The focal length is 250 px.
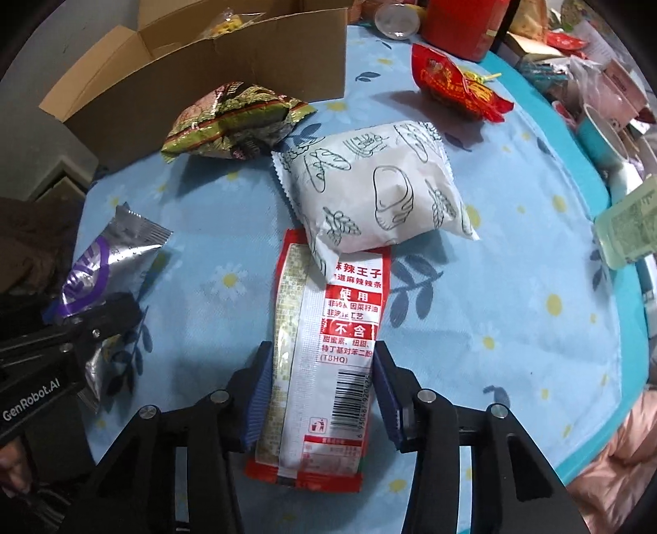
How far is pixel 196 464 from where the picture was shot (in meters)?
0.045

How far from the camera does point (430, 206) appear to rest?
0.098m

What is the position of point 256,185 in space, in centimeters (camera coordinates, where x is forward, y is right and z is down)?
(15.0, -4.3, -6.1)

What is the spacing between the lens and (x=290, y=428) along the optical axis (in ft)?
0.326

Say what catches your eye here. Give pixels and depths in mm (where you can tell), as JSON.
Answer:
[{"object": "white bread packet", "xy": [377, 184], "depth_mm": 99}, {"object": "crumpled green packet", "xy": [230, 118], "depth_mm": 117}, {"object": "red packet", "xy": [456, 86], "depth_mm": 133}, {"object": "box", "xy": [184, 73]}]

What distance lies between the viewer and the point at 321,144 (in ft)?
0.381

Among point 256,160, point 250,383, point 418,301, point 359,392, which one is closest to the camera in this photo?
point 250,383

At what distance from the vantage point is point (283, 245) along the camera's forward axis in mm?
134

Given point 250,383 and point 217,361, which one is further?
point 217,361

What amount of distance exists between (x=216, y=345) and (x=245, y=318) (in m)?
0.022

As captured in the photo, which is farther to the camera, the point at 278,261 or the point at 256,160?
the point at 256,160

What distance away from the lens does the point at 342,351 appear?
11.1 cm

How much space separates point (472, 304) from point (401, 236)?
62 millimetres

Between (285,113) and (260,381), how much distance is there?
127 mm

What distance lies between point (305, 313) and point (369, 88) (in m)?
0.199

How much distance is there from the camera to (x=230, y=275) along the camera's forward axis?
13.3cm

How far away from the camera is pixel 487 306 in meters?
0.124

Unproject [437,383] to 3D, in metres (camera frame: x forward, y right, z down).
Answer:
(0.115, 0.059, 0.054)
